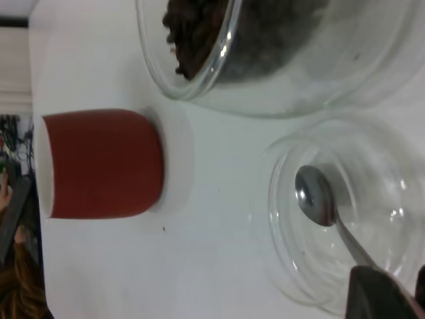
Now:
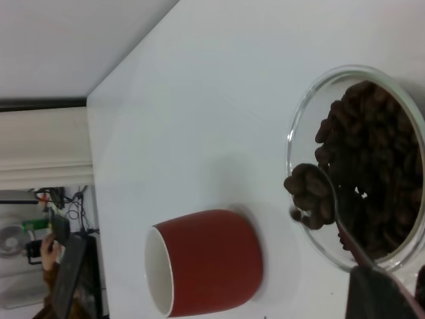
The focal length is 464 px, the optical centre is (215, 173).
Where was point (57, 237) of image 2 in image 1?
[9, 180]
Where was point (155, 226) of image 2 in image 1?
[43, 117]
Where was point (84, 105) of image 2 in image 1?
[26, 26]
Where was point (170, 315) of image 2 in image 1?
[51, 216]
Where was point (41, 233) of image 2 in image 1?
out of view
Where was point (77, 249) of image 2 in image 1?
[23, 190]
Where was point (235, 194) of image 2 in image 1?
[144, 98]
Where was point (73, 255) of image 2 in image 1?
[18, 195]
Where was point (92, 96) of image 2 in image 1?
[33, 16]
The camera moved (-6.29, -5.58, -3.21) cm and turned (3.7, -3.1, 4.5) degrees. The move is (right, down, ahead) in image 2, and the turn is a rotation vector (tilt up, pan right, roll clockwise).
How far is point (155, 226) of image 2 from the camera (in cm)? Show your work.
Same point in image 1: (43, 117)
Lens distortion: small
Without the rotation = (43, 117) rotated by (-3.7, 3.1, -4.5) degrees = (69, 160)
Disparity in x = 69 - 155 = -86 px
Pixels from centre = 69 - 215 = -146 px
Depth = (focal length * move right - pixels from centre * move ahead) / disparity = (464 * (-6.29) - (-146) * (-3.21)) / (-86) = (-2918.56 - 468.66) / (-86) = -3387.22 / (-86) = 39.4 cm
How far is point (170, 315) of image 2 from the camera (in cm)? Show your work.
Same point in image 1: (51, 216)
Lens distortion: small
Without the rotation = (51, 216) rotated by (-3.7, 3.1, -4.5) degrees = (82, 257)
Disparity in x = 82 - 170 = -88 px
Pixels from centre = 82 - 215 = -133 px
Depth = (focal length * move right - pixels from centre * move ahead) / disparity = (464 * (-6.29) - (-133) * (-3.21)) / (-88) = (-2918.56 - 426.93) / (-88) = -3345.49 / (-88) = 38.0 cm
